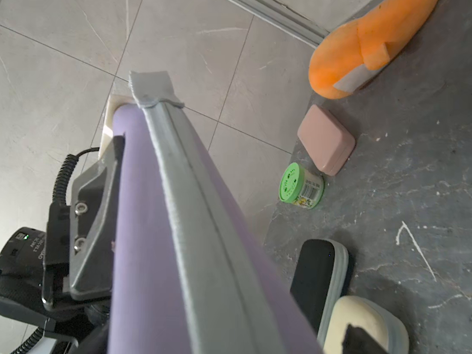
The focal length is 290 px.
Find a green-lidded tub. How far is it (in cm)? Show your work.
Pixel: (300, 187)
Opposite edges: (281, 179), (322, 193)
Span in pixels = sqrt((322 - 281)^2 + (193 - 179)^2) = 43 px
Actual span: about 7.7 cm
Depth = focal length * actual span / span in pixels = 290 * 7.7 / 43 = 51.9 cm
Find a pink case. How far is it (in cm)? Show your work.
Pixel: (326, 140)
Opposite edges: (309, 155), (340, 123)
Span in pixels = sqrt((340 - 309)^2 + (155 - 123)^2) = 45 px
Actual span: about 7.7 cm
Depth = focal length * actual span / span in pixels = 290 * 7.7 / 45 = 49.6 cm
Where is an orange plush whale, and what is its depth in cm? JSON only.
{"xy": [371, 42], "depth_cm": 39.2}
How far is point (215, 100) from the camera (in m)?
0.70
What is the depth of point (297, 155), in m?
0.63
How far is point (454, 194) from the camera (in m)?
0.28
